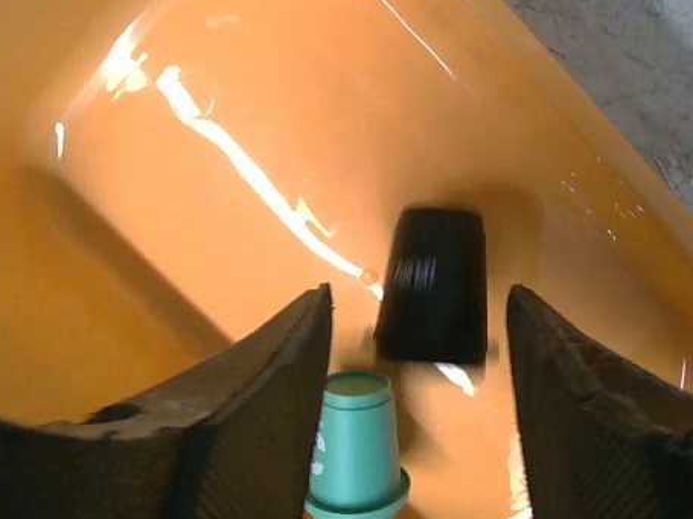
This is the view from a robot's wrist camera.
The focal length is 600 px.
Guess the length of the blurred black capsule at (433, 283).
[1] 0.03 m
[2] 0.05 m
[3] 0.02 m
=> [2]
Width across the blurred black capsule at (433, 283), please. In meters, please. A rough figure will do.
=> 0.03 m
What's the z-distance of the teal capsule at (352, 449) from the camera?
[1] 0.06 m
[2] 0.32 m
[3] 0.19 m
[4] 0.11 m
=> [3]
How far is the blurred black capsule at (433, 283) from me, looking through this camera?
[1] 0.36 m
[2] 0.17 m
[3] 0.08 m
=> [2]
